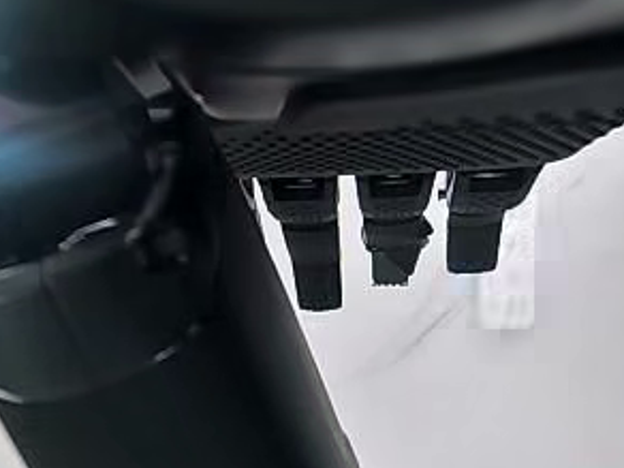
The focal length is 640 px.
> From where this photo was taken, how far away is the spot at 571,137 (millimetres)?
82 mm
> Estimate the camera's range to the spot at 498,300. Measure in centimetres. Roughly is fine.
73 cm
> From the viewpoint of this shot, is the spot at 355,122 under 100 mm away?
Yes
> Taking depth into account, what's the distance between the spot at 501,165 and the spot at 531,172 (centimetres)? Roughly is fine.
2 cm
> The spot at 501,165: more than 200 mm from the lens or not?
No
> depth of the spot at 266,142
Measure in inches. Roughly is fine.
3 in
